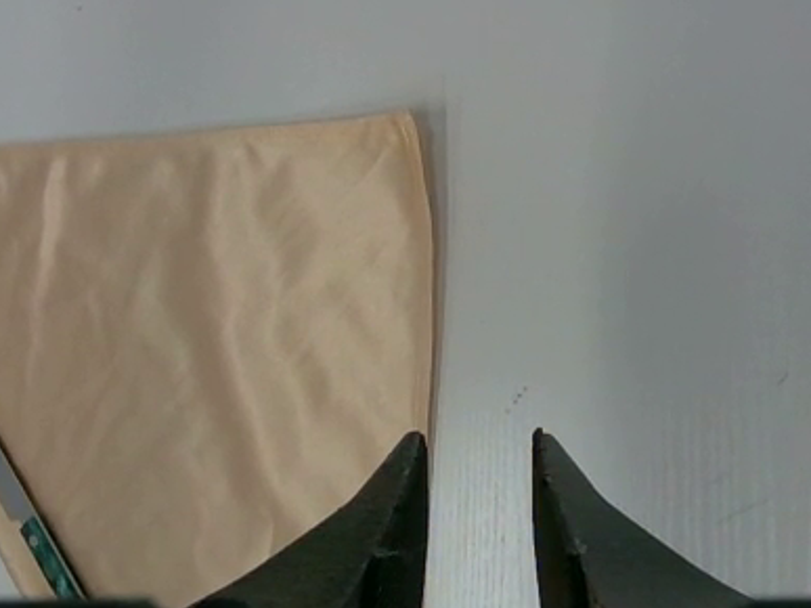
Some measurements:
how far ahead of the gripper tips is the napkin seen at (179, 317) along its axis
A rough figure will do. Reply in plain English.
About 196 millimetres, forward only.
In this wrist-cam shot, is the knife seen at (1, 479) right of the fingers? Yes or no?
no
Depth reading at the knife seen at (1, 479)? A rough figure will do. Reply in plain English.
Estimated at 459 millimetres.
